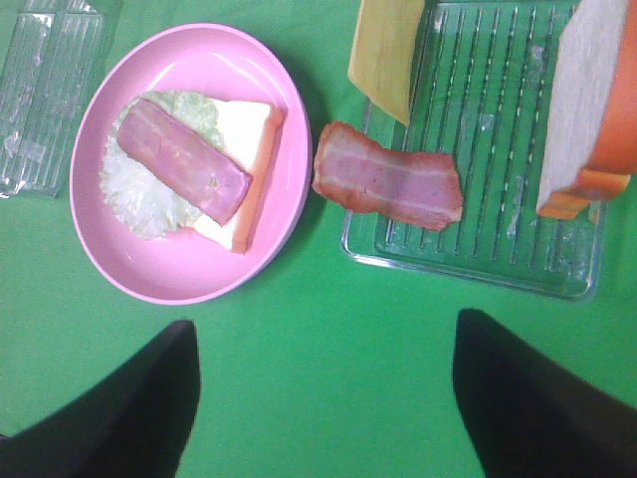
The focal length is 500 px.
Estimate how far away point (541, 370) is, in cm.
8.9
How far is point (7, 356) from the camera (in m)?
0.449
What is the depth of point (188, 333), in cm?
11.0
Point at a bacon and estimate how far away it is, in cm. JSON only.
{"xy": [361, 174], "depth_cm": 29.6}
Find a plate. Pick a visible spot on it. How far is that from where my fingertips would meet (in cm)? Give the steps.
Where the fingertips would meet: at (319, 351), depth: about 12.0 cm
Plate: at (215, 60), depth: about 40.0 cm
Ahead = object depth - fingertip depth = 40.0 - 12.0 = 28.0 cm
Right of the fingertips: about -8.3 cm
Down from the fingertips: about -16.1 cm
Distance = sqrt(ahead^2 + right^2 + down^2) = sqrt(28.0^2 + (-8.3)^2 + (-16.1)^2) = 33.3 cm
